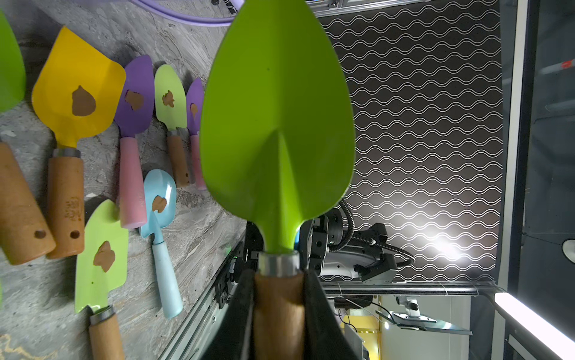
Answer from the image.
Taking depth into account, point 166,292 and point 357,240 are 343 mm apart.
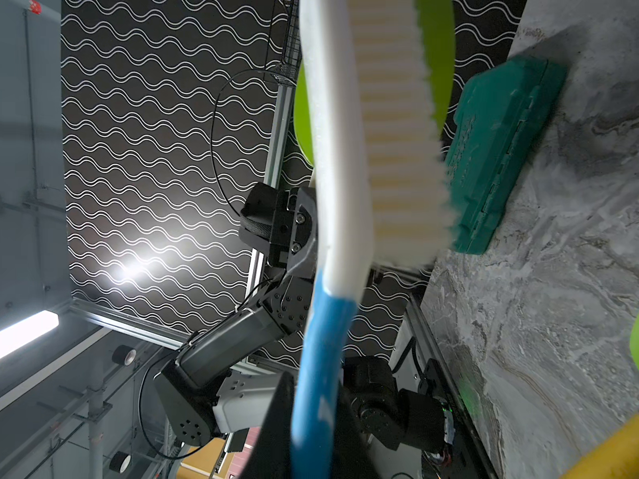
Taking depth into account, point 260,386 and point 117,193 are 589 mm apart.
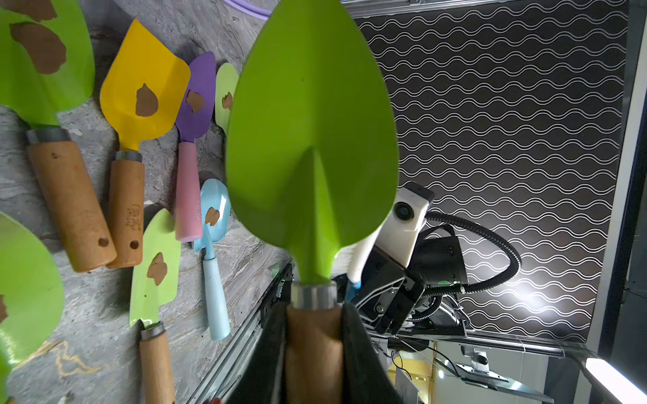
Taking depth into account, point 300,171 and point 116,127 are 190 mm apart.
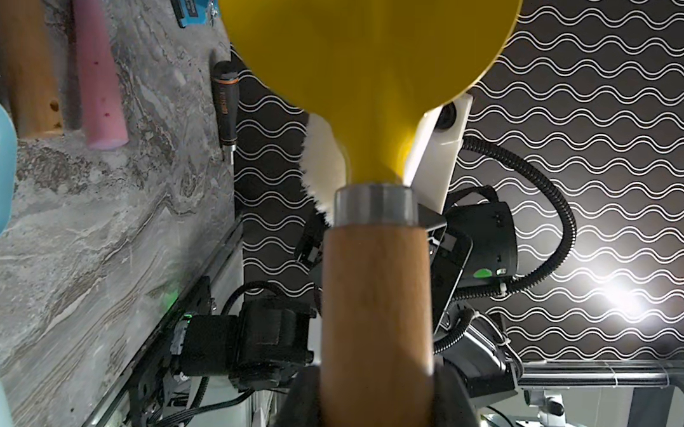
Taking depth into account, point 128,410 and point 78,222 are 197 mm apart.
